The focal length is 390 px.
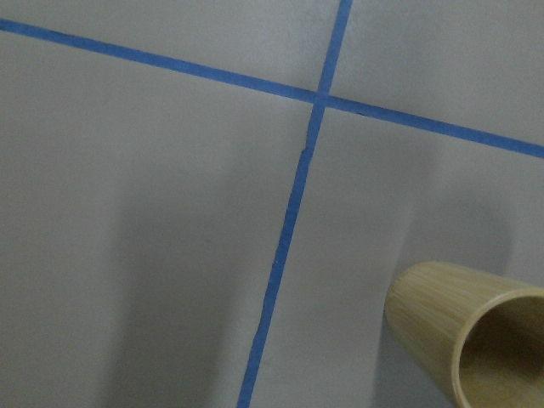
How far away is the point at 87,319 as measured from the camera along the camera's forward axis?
0.327 metres

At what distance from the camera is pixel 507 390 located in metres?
0.254

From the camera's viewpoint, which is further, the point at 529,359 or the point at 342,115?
the point at 342,115

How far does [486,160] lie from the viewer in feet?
1.067

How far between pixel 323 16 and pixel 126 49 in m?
0.168

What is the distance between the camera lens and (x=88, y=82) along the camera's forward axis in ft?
1.088

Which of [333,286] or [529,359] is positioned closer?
[529,359]

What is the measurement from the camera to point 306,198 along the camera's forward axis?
0.327m

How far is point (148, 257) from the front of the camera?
328mm

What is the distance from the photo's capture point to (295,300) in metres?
0.325

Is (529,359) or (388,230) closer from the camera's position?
(529,359)

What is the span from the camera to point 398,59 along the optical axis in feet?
1.077

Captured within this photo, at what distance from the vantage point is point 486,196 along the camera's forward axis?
324 millimetres

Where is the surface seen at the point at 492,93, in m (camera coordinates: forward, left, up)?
(0.326, -0.183, 0.091)

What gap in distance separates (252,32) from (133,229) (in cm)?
19.3

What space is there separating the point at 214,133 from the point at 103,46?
120 mm

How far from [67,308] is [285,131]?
234 millimetres

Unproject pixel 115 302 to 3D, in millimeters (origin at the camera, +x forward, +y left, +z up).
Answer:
(327, 131, -83)

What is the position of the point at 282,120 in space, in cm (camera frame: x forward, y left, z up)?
(32.9, -0.8, 6.9)

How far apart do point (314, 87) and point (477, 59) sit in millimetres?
137

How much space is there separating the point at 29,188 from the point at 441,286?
0.332 meters
